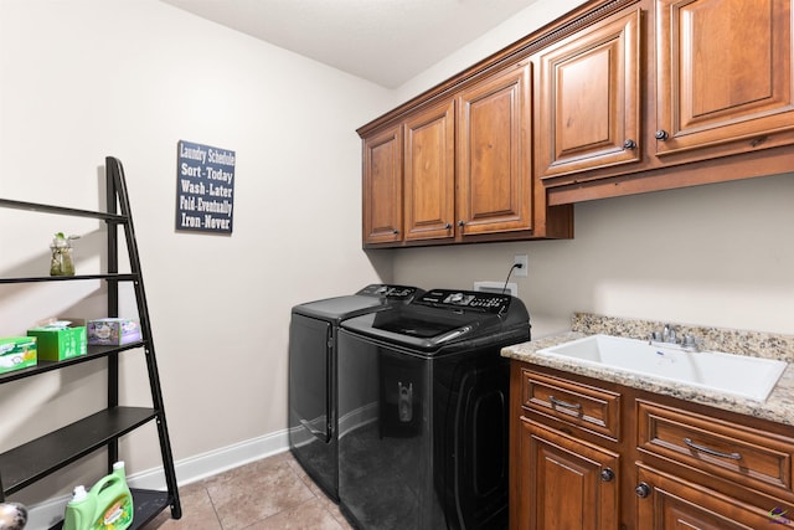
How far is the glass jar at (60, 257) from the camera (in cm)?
152.1
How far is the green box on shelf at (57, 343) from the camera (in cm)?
141.8
